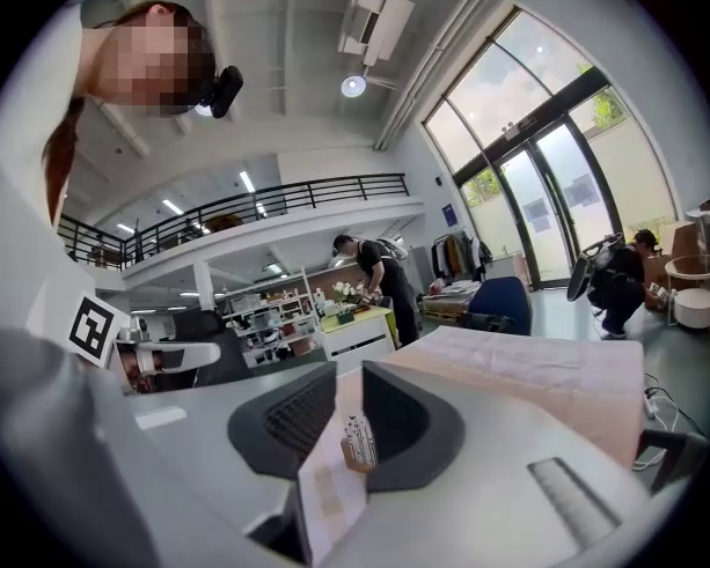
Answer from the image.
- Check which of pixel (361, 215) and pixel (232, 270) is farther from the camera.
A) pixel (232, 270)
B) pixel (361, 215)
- A
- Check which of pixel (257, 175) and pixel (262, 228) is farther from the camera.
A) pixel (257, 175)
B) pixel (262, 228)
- A
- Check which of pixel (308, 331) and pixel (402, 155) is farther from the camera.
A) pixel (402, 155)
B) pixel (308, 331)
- A
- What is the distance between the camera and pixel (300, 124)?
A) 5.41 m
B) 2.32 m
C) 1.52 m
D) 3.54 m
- D
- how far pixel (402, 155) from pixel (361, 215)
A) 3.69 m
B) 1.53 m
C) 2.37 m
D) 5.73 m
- C
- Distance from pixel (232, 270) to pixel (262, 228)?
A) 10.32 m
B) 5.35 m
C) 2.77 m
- C
